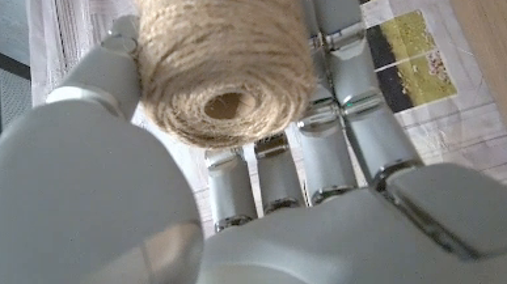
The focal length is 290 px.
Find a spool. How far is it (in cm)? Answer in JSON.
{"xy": [222, 53], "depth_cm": 8.1}
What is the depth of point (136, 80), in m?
0.089
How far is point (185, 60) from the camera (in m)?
0.083
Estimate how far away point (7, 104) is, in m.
1.370
